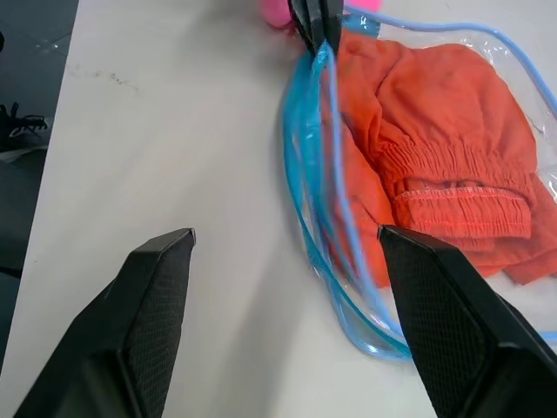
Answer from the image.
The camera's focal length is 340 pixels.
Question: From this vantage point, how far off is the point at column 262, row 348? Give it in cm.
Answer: 17.6 centimeters.

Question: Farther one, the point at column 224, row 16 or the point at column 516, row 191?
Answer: The point at column 224, row 16.

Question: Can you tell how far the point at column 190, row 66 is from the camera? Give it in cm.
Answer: 25.7 centimeters.

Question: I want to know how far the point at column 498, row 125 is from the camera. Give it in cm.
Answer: 23.8 centimeters.

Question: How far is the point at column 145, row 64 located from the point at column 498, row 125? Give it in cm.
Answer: 25.6 centimeters.

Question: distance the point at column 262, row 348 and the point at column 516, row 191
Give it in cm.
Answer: 18.0 centimeters.

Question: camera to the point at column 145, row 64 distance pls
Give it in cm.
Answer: 24.9 centimeters.

